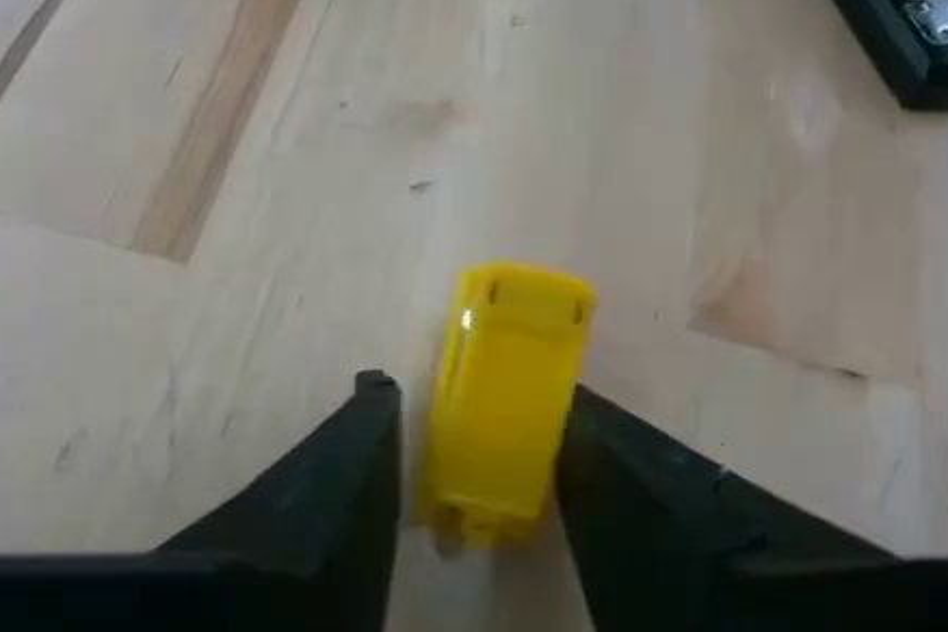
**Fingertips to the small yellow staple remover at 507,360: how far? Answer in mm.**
11 millimeters

